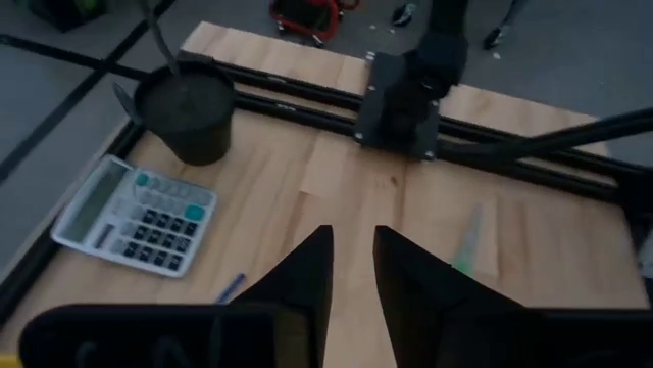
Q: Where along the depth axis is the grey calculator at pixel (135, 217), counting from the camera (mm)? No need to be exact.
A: 392 millimeters
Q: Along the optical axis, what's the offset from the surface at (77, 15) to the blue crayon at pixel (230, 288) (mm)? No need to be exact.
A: -1472 millimeters
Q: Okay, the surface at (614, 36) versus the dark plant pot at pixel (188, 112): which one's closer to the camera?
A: the dark plant pot at pixel (188, 112)
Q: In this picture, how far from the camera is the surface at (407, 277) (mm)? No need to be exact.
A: 75 millimeters
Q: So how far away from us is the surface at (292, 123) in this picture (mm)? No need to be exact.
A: 524 millimeters
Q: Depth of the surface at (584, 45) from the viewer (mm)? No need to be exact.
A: 2207 millimeters
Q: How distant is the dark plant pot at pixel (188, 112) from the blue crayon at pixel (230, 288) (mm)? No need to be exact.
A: 215 millimeters
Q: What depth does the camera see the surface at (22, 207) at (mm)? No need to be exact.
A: 1293 millimeters
